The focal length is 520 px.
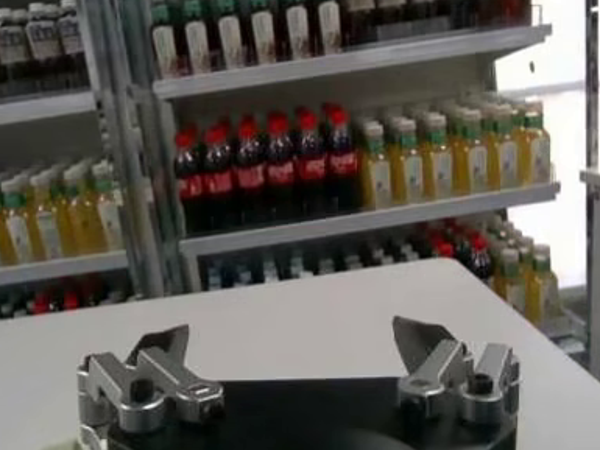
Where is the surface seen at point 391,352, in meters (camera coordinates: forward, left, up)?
(0.479, -0.084, -0.117)

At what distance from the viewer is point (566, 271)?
1659 millimetres

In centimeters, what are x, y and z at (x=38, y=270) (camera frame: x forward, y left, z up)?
(115.6, 59.8, -10.3)

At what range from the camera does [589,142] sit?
43.07 inches

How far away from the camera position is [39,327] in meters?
0.622

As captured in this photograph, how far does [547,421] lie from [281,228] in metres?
0.846

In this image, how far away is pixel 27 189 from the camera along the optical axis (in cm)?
117.1

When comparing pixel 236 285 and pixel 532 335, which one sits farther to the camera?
pixel 236 285

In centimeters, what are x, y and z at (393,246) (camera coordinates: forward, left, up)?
(137.8, -24.6, -5.8)

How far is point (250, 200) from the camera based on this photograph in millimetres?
1189

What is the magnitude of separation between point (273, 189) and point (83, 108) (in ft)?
1.476

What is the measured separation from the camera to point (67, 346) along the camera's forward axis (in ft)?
1.858

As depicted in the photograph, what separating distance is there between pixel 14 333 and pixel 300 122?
0.764 m

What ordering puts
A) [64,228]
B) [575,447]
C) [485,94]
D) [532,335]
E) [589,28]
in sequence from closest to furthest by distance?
[575,447] → [532,335] → [589,28] → [64,228] → [485,94]

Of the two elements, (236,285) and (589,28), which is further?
(236,285)

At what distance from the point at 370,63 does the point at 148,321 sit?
772 millimetres

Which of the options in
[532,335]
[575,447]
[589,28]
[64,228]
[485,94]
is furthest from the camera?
[485,94]

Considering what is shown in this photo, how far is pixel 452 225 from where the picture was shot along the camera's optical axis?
1.371 m

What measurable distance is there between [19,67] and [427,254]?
1.046 m

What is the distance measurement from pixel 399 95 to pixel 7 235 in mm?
1079

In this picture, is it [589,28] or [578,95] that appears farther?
[578,95]

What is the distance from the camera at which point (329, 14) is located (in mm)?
1129

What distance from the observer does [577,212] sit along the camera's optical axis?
63.87 inches
